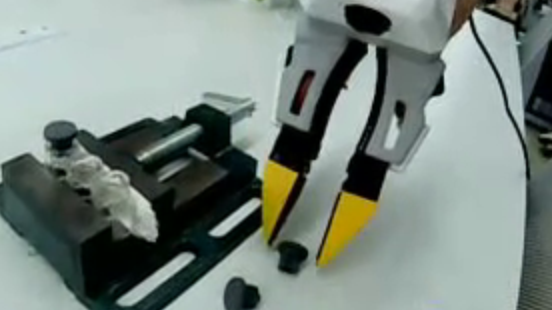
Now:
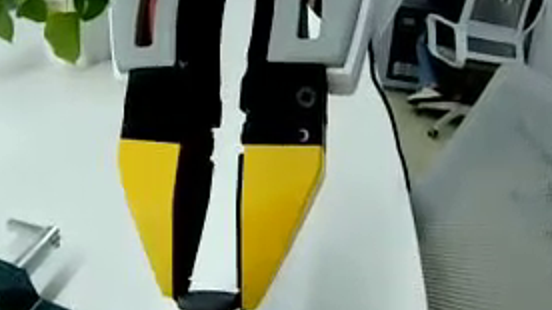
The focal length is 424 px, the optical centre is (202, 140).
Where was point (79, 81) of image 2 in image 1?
[262, 16]
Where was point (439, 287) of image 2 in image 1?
[533, 249]
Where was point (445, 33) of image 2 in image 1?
out of view
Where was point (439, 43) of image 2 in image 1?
out of view
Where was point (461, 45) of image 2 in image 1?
out of view
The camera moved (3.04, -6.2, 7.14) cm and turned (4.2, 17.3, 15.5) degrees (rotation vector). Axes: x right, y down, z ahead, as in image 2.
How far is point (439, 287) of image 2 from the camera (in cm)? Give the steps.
Match in image 1: (533, 249)
Lens distortion: too large to triangulate
Depth ≈ 27.0 cm
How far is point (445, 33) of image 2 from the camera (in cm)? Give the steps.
Match in image 1: out of view, so can't triangulate
Depth ≈ 206.6 cm
